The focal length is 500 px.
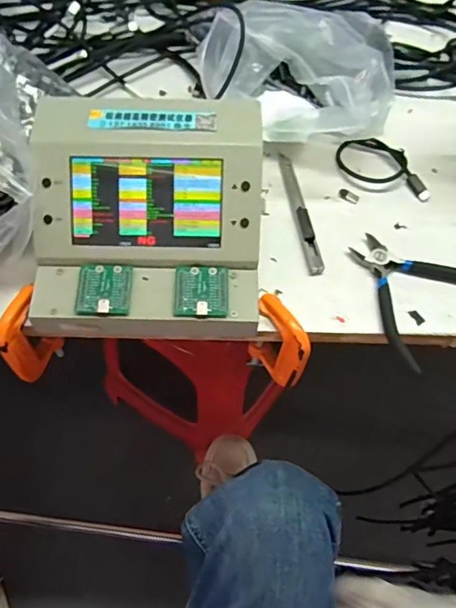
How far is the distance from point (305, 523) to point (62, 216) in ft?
1.037

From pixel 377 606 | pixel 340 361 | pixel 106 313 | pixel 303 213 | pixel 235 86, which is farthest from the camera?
pixel 340 361

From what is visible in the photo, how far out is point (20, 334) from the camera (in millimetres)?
385

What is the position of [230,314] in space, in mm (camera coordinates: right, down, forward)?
(2, 9, 368)

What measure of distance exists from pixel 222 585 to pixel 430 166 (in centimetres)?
42.3

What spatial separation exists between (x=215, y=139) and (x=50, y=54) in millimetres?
255

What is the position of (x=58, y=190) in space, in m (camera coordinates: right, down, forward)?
(-0.126, -0.082, 0.376)

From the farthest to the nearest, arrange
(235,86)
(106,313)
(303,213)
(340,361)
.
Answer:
(340,361) → (235,86) → (303,213) → (106,313)

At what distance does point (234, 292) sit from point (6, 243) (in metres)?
0.174

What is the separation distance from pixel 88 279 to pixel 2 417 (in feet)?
3.541

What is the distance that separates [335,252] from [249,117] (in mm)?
126

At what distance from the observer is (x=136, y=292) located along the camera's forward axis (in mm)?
375

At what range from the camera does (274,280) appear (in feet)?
1.369

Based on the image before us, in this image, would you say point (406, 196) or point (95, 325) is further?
point (406, 196)

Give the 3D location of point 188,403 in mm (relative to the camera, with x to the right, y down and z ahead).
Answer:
(-76, 191, 944)

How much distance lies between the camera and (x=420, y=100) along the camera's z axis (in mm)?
539

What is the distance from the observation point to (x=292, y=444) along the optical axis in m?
0.943

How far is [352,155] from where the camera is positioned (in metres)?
0.493

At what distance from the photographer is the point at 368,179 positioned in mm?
479

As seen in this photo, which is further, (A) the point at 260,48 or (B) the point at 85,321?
(A) the point at 260,48

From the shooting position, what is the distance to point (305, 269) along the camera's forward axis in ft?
1.383

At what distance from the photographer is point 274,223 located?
17.61 inches

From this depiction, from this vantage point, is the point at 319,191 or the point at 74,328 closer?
the point at 74,328
